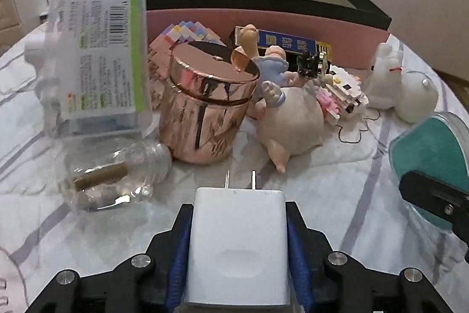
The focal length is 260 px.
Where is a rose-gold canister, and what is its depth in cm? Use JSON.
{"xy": [210, 86], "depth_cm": 11.2}
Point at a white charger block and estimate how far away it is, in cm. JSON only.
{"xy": [238, 265], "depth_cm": 8.9}
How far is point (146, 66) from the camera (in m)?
0.132
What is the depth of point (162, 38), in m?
0.156
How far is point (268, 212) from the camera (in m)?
0.103
